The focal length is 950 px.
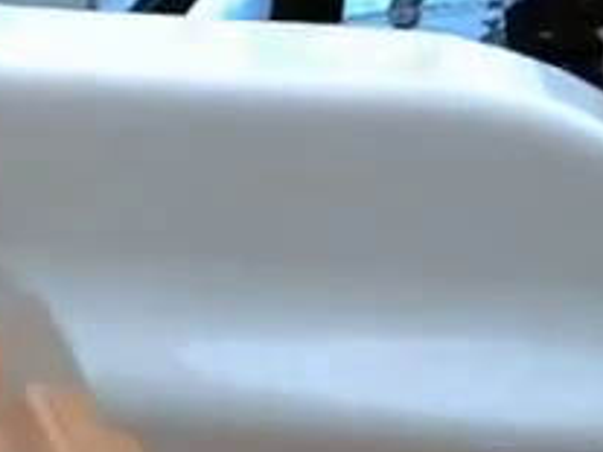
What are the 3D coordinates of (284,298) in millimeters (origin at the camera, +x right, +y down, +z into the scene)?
(-2, 5, 73)

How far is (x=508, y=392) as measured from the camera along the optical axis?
74 mm

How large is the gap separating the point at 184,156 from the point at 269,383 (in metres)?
0.018

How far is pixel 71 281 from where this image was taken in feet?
0.235

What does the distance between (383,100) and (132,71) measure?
1.7 centimetres

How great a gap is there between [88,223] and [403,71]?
0.081 ft

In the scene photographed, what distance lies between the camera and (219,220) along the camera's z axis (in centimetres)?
7.0

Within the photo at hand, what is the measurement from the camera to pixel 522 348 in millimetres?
75

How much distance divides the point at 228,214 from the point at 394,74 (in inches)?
0.58

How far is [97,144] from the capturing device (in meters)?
0.067

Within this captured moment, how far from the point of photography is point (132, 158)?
0.068 meters

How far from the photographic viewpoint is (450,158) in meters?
0.068

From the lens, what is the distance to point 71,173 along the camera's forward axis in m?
0.068

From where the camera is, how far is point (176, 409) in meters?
0.072

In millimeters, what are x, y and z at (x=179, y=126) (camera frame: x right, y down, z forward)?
(-9, -7, 67)

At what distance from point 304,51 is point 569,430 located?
33 millimetres

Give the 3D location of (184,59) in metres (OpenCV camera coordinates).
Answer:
(-0.008, -0.012, 0.067)
